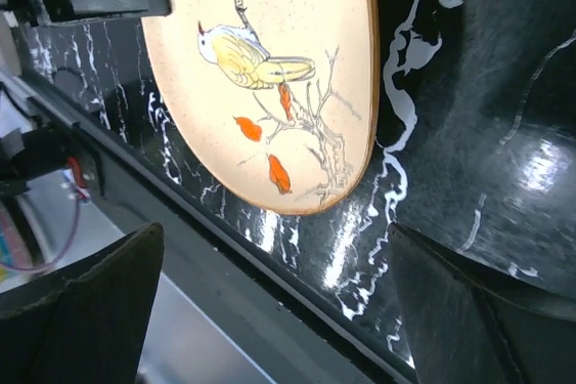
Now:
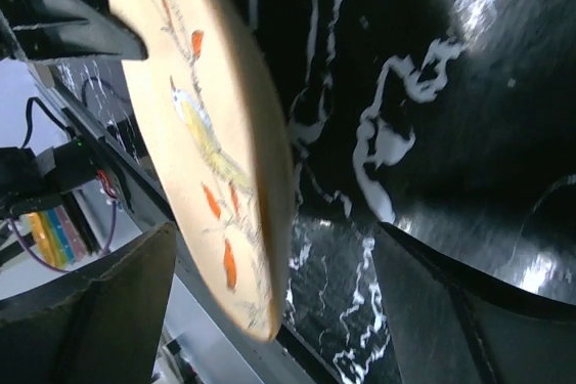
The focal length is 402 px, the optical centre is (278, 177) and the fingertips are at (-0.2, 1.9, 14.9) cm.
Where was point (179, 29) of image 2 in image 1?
out of view
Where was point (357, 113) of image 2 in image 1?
[391, 31]
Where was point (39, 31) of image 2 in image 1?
out of view
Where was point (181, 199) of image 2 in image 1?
[209, 145]
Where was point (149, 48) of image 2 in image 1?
[175, 2]
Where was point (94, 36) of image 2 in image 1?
out of view
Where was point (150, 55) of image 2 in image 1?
[175, 9]
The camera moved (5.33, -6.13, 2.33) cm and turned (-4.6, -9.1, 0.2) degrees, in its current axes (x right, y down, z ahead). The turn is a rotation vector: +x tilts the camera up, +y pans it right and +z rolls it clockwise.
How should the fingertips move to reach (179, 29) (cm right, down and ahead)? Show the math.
In image 1: out of view, so can't triangulate
Depth ≈ 18.8 cm
Right of the camera = (x - centre x) · depth / focal length = (179 - 278) · 18.8 / 402 = -4.6 cm
Down from the camera = (y - centre y) · depth / focal length = (29 - 177) · 18.8 / 402 = -6.9 cm
From the fingertips = (right, down, depth) - fingertips = (-4.6, -6.9, 18.8) - (-0.2, 1.9, 14.9) = (-4.4, -8.8, 3.9) cm
If I closed now, would that point be between the fingertips? no
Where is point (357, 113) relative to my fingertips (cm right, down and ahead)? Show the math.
In image 1: (391, 31)
Lens distortion: small
Without the rotation = (391, 31) rotated by (4.6, 9.1, -0.2) degrees = (469, -18)
Parallax in y = -18 - 113 = -131 px
Pixels from centre = -18 - 177 = -195 px
Depth = (focal length · move down - pixels from centre · move ahead) / parallax = (402 · (-6.13) - (-195) · 2.33) / (-131) = (-2464.26 - (-454.35)) / (-131) = -2009.91 / (-131) = 15.3 cm
Right of the camera = (x - centre x) · depth / focal length = (357 - 278) · 15.3 / 402 = 3.0 cm
Down from the camera = (y - centre y) · depth / focal length = (113 - 177) · 15.3 / 402 = -2.4 cm
From the fingertips = (right, down, depth) - fingertips = (3.0, -2.4, 15.3) - (-0.2, 1.9, 14.9) = (3.2, -4.3, 0.4) cm
If I closed now, would that point be between the fingertips? no
